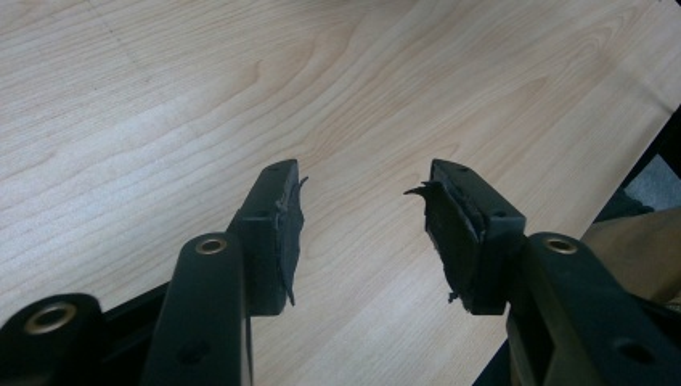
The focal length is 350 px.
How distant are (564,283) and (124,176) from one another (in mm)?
213

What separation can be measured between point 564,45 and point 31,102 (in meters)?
0.460

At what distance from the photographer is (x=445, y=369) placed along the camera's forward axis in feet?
0.729

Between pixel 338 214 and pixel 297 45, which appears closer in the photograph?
pixel 338 214

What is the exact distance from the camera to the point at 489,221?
77 millimetres

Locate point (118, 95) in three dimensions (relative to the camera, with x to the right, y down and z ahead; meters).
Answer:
(-0.135, -0.059, 0.209)

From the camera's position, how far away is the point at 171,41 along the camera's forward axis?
0.758ft

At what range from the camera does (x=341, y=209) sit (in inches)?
9.13

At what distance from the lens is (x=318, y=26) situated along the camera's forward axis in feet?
0.894

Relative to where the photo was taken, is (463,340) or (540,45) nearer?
(463,340)

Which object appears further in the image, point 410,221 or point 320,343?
point 410,221

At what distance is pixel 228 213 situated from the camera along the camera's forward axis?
0.683ft

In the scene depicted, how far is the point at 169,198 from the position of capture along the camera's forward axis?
7.89 inches

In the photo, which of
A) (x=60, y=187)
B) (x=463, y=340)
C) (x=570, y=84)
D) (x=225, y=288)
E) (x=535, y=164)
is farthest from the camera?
(x=570, y=84)

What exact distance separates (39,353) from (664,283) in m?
0.399

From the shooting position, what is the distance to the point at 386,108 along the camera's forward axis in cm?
26.9

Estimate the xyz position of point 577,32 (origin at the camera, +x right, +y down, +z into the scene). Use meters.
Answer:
(0.263, -0.178, 0.384)

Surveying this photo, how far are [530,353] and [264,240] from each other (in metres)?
0.060

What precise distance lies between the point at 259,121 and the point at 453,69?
18.0cm

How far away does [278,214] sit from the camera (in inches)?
3.30

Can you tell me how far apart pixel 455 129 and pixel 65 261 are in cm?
27.2

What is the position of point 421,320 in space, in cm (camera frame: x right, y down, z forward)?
(5.3, 8.3, 22.7)

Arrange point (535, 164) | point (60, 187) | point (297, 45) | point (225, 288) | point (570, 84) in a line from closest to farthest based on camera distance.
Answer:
point (225, 288), point (60, 187), point (297, 45), point (535, 164), point (570, 84)
